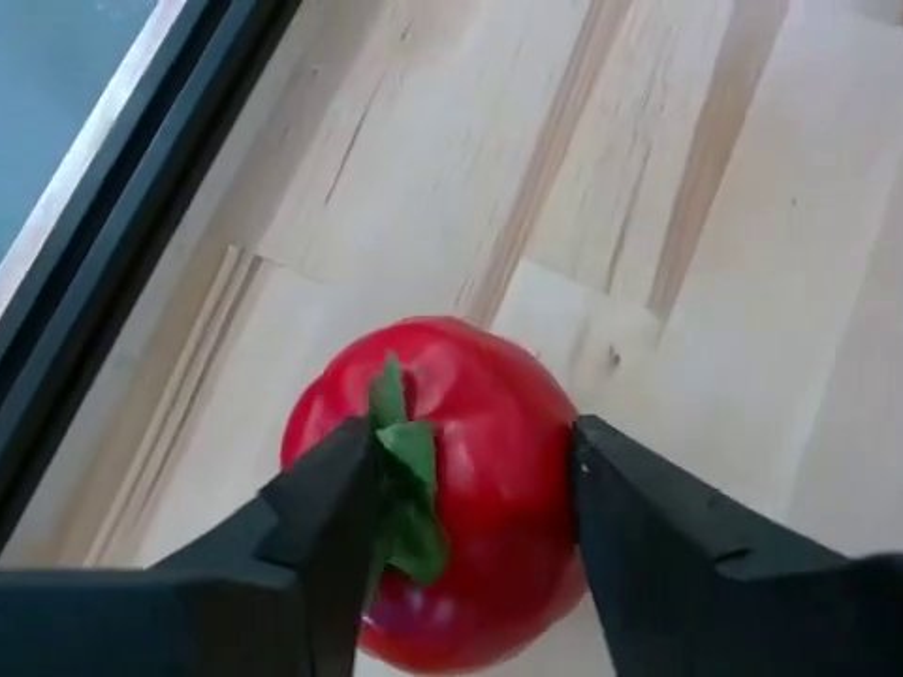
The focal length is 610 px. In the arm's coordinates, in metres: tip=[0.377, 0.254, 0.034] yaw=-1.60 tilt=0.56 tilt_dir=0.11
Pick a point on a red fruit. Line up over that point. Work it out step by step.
Red fruit: pixel (444, 627)
Spot straight below the gripper: (474, 449)
Offset right in the image ≈ -0.005 m
Offset up in the image ≈ -0.027 m
Image right, in the arm's axes = (cos(yaw), sin(yaw)) = (cos(-1.60), sin(-1.60)) = (-0.029, -1.000)
Image up, in the arm's axes = (-sin(yaw), cos(yaw)) = (1.000, -0.029)
Move = offset right · image right + offset up · image up = -0.005 · (-0.029, -1.000) + (-0.027) · (1.000, -0.029) = (-0.027, 0.006) m
Target = tip + move = (0.377, 0.254) + (-0.027, 0.006) = (0.350, 0.260) m
Length of the move = √((-0.027)² + 0.006²) = 0.028 m
Lined up already (within 0.02 m)? 0.028 ≥ 0.02, so no
